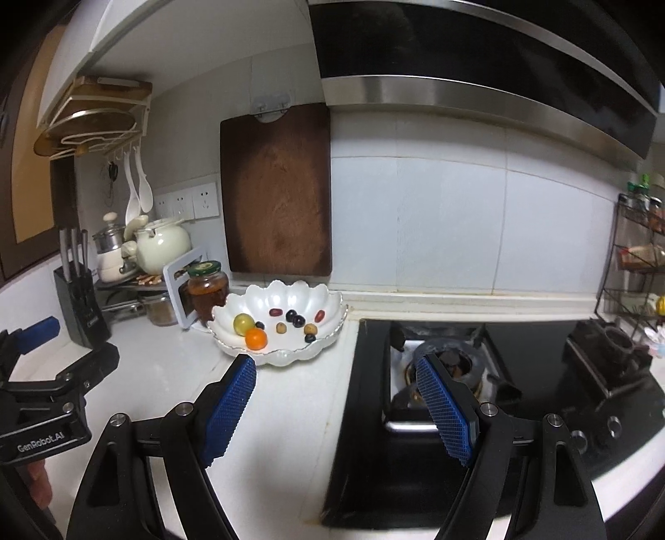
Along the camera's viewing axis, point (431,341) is 41.4 centimeters out.
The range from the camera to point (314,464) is 26.5 centimeters.
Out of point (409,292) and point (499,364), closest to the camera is point (499,364).
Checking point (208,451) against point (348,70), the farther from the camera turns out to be point (348,70).
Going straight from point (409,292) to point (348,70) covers 50.0 centimeters.
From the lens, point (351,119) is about 46.3 centimeters away.
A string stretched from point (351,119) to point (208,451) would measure 57.6 centimeters.
